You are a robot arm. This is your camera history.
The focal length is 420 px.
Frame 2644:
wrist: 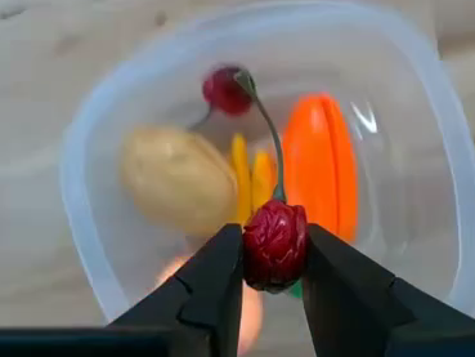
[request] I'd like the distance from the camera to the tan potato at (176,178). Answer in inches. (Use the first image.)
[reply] Roughly 7.4 inches from the viewpoint.
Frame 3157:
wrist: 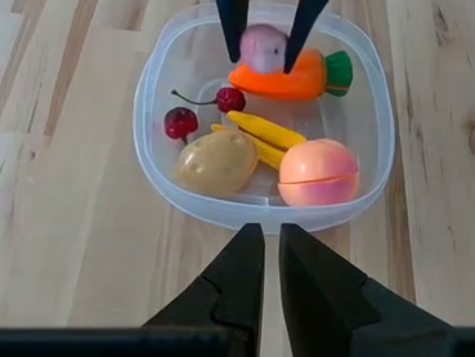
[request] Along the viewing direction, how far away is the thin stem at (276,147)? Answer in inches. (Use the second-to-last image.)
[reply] Maybe 8.5 inches.
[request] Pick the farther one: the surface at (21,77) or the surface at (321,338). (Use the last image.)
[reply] The farther one is the surface at (21,77).
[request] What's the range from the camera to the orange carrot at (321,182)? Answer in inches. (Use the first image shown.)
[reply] The depth is 7.7 inches.
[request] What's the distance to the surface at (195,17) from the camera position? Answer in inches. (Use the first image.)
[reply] Close to 8.0 inches.
